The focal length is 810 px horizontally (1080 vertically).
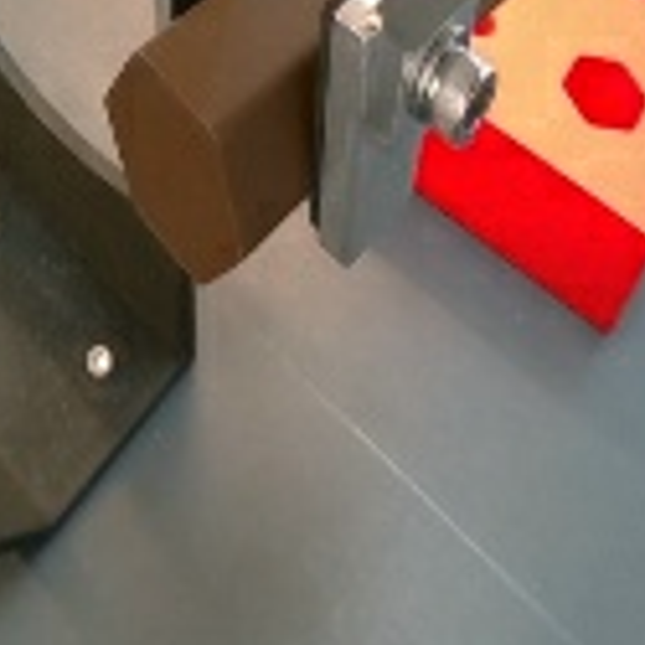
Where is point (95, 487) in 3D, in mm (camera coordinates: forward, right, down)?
(296, -85, 46)

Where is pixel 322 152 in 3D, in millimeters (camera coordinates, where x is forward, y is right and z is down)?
(130, 0, -21)

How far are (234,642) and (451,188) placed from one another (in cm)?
17.6

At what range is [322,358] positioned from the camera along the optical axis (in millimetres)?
332

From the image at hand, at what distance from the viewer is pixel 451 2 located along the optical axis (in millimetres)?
111

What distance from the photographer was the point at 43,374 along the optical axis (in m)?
0.305

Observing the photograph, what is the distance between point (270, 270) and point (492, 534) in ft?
0.395

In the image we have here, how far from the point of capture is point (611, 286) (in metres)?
0.339

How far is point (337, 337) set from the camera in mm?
338

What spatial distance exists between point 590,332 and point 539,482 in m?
0.062

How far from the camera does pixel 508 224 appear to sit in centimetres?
35.4

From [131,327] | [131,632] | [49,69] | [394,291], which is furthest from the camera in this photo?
[49,69]

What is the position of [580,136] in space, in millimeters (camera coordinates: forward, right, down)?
(333, 103, -56)

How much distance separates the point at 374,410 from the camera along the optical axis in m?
0.325

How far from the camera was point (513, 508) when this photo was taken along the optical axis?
1.034 ft

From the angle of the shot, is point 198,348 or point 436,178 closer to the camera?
point 198,348

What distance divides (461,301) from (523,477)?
0.063 meters

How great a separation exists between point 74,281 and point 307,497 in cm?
11.6

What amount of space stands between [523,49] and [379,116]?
254 mm

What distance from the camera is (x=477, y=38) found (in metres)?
0.351

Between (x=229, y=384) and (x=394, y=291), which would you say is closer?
(x=229, y=384)

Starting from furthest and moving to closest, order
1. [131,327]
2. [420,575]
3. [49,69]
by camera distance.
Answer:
[49,69]
[131,327]
[420,575]

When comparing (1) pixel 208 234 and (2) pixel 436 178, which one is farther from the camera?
(2) pixel 436 178
